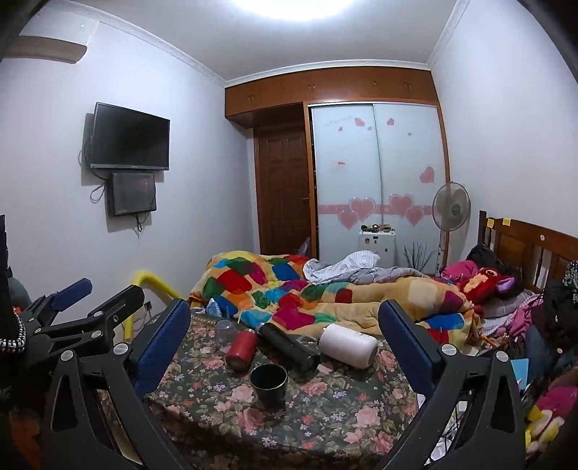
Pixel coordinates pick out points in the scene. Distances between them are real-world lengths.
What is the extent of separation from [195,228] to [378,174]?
1.93 metres

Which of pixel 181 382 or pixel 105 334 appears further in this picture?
pixel 181 382

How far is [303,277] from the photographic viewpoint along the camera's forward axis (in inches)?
52.16

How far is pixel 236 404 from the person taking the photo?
38.0 centimetres

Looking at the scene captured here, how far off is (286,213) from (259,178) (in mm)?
654

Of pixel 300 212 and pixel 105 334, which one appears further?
pixel 300 212

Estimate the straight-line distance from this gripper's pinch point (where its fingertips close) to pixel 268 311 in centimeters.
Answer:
89.8

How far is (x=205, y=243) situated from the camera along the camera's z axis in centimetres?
222.6

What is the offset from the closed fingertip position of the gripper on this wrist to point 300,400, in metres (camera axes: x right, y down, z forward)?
(0.038, 0.308, 0.256)

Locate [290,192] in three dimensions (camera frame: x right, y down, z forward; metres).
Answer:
(0.121, -0.654, 3.066)

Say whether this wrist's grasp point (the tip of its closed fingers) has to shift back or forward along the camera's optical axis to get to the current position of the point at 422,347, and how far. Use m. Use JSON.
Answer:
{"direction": "back", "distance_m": 0.054}

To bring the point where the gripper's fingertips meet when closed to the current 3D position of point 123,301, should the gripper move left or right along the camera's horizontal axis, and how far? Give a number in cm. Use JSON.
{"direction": "left", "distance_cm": 11.5}

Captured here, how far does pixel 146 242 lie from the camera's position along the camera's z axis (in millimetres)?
1464

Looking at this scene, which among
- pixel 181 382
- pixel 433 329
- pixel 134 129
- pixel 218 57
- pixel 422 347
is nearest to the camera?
pixel 422 347

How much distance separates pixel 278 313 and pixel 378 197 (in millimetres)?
1810

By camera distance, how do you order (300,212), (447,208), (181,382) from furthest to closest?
(300,212)
(447,208)
(181,382)

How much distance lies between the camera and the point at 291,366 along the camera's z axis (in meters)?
0.50

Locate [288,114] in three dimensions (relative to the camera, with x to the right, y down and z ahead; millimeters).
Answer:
(83, -1579, 2521)

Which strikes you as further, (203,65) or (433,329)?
(203,65)

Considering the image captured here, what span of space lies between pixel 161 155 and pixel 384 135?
7.008 feet

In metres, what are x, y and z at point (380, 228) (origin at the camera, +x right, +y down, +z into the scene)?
(0.948, -0.101, 1.995)

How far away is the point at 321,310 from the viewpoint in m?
0.92

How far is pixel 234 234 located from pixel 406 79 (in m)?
2.86

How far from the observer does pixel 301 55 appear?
1.81m

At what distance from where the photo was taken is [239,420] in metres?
0.34

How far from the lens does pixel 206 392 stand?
412 mm

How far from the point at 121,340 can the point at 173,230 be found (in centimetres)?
101.2
